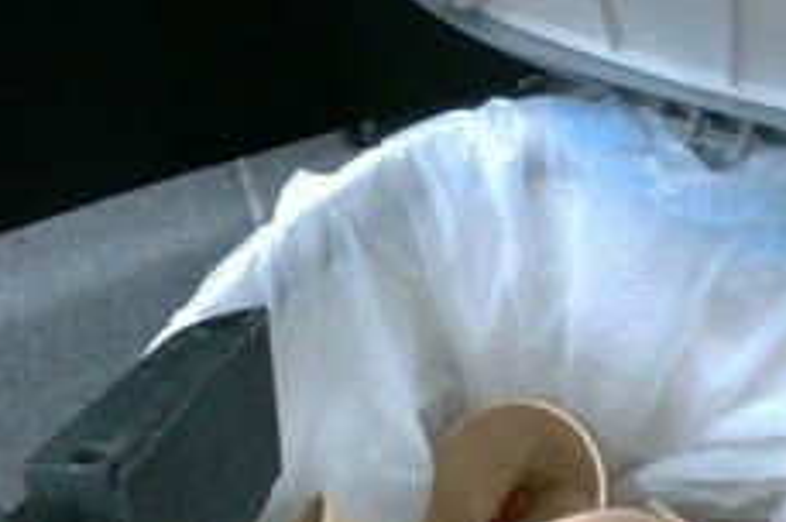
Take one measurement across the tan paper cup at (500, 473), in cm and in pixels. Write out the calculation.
Real size: about 6.0 cm
Edges: (429, 501), (589, 440)
Apparent size = sqrt((589 - 429)^2 + (501 - 440)^2) = 171 px
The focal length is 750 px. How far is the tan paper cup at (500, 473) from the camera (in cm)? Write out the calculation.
Distance = focal length * real size / apparent size = 750 * 6.0 / 171 = 26.3 cm
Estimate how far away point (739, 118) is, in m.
0.200
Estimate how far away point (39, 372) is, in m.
1.222
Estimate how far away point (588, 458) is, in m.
0.248
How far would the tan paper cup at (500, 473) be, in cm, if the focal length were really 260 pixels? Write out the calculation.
Distance = focal length * real size / apparent size = 260 * 6.0 / 171 = 9.1 cm
